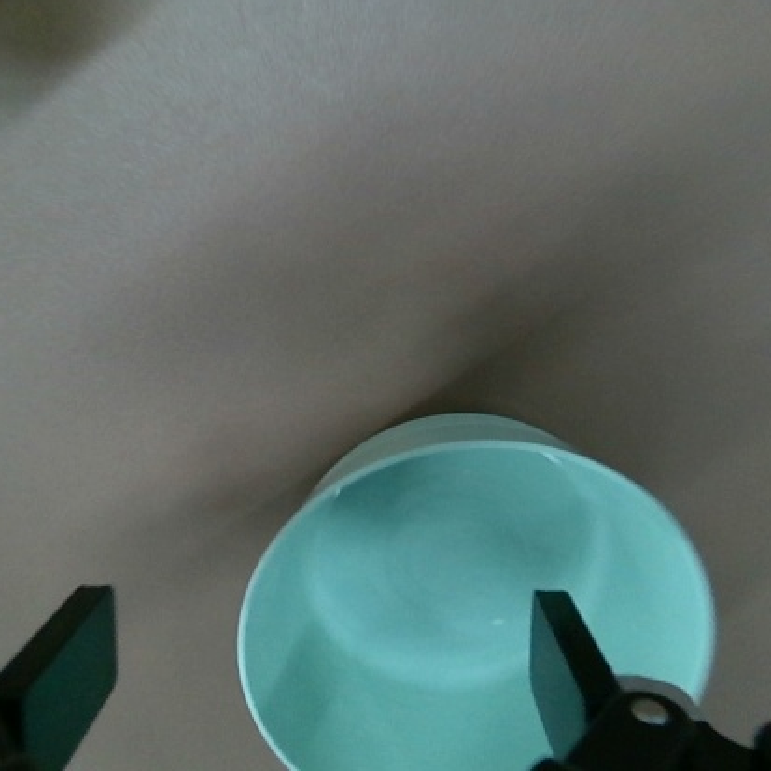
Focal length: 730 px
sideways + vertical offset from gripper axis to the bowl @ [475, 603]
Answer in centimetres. 4.2 cm right, 2.7 cm down
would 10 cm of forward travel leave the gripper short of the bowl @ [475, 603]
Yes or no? no
